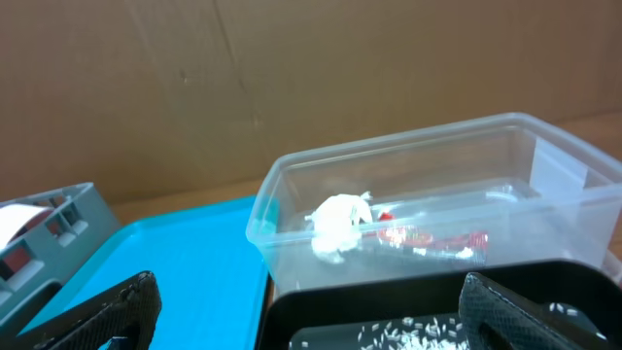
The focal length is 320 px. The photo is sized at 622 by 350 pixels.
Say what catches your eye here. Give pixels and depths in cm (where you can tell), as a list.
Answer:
- tissue (335, 226)
- red wrapper (428, 236): 26.3 cm
- clear tub (418, 214)
- black tray (389, 311): 28.4 cm

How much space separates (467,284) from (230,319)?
299 millimetres

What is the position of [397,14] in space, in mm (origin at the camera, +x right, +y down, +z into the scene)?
(143, -257, 504)

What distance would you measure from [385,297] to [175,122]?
518mm

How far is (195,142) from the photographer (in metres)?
0.636

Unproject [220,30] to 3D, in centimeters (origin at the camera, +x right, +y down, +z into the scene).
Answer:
(-15.0, -24.4, 53.5)

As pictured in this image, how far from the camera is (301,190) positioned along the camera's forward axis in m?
0.443

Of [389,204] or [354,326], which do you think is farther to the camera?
[389,204]

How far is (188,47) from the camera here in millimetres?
551

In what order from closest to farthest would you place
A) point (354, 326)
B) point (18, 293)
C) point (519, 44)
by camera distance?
point (354, 326), point (18, 293), point (519, 44)

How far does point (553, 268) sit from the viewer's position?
0.252 meters

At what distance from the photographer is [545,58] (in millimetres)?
519

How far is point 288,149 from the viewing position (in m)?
0.628

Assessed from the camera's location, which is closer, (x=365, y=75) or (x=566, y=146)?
(x=566, y=146)

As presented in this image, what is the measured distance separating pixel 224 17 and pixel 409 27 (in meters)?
0.306

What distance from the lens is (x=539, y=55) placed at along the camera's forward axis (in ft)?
1.697

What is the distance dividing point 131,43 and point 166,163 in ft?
0.780

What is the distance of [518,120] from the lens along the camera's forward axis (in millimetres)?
369
